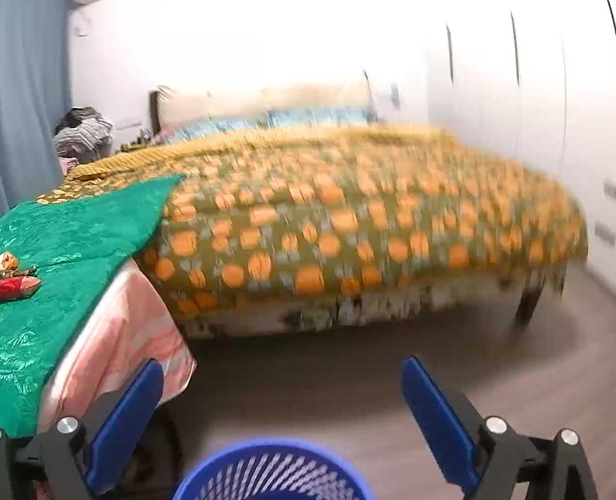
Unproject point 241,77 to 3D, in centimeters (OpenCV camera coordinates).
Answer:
(-47.3, -134.2, 202.2)

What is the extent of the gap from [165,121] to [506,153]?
2466 millimetres

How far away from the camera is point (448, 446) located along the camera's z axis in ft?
0.226

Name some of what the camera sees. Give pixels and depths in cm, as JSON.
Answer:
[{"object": "green cloth", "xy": [47, 246], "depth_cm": 44.1}]

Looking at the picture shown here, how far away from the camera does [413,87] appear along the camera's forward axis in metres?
2.329

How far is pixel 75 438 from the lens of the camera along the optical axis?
50 mm

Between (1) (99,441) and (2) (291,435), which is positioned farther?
(2) (291,435)

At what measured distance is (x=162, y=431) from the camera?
1.797 ft

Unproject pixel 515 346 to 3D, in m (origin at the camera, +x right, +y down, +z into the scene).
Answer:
(0.674, 0.283, 0.768)

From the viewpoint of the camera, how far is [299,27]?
198.5cm

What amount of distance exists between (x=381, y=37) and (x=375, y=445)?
2.773 meters

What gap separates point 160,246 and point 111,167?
85.6 centimetres

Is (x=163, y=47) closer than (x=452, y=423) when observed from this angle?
No

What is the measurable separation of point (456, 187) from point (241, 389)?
71.9 cm

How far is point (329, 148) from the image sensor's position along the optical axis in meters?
1.016

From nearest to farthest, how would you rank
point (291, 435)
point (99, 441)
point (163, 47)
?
1. point (99, 441)
2. point (291, 435)
3. point (163, 47)

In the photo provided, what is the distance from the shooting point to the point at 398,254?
528mm

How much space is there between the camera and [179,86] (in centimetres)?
199.7
